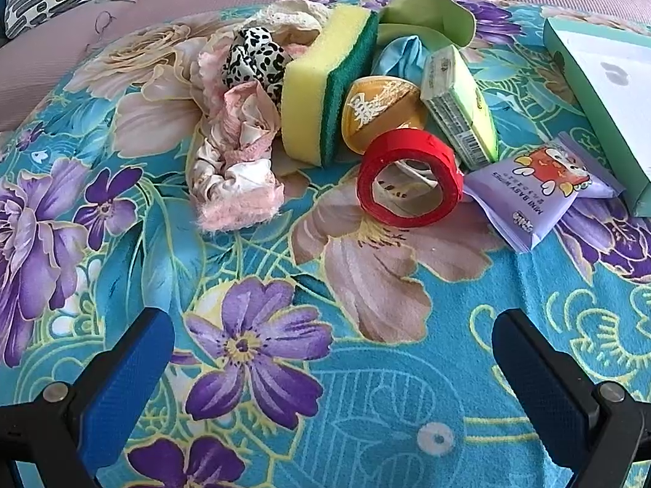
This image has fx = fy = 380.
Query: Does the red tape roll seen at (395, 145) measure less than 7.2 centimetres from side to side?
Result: yep
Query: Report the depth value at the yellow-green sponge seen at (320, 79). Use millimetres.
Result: 183 millimetres
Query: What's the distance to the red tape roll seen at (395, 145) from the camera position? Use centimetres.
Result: 17.1 centimetres
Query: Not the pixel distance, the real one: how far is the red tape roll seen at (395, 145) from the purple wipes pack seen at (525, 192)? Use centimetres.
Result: 7.8 centimetres
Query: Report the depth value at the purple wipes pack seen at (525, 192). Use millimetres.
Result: 183 millimetres
